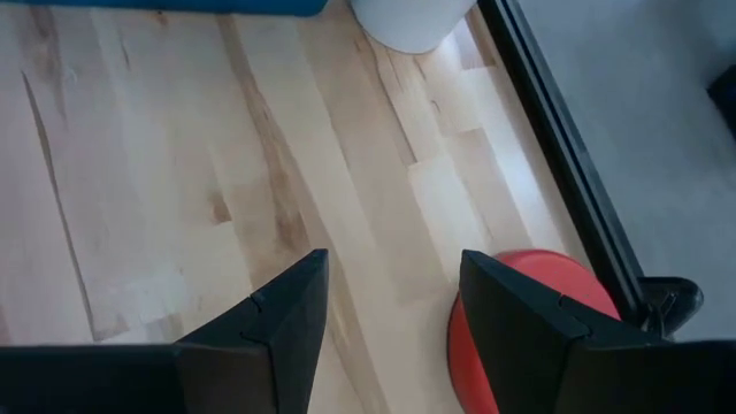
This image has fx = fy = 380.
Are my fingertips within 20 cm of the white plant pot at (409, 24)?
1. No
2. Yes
1.
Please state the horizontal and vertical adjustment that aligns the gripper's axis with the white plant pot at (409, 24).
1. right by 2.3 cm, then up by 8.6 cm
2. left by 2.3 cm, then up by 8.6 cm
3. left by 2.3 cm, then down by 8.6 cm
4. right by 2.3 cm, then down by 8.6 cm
1.
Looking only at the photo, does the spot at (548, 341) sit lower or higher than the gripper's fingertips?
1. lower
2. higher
1.
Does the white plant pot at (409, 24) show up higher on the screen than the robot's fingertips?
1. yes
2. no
1.
